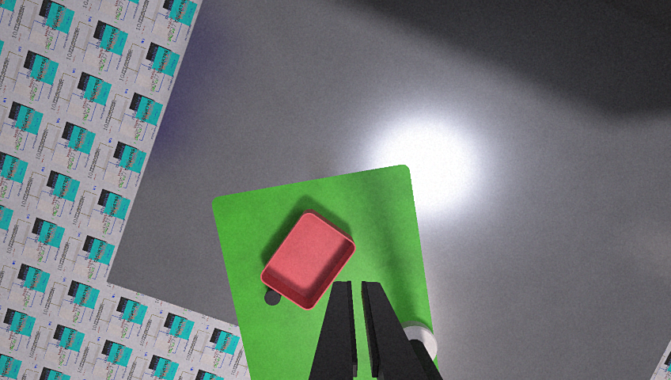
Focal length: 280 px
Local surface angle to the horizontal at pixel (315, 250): 0 deg
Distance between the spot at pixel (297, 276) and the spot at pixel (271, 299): 5.9 cm
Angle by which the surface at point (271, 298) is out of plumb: 90 deg
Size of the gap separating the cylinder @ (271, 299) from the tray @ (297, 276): 0.6 cm
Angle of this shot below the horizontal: 84 deg
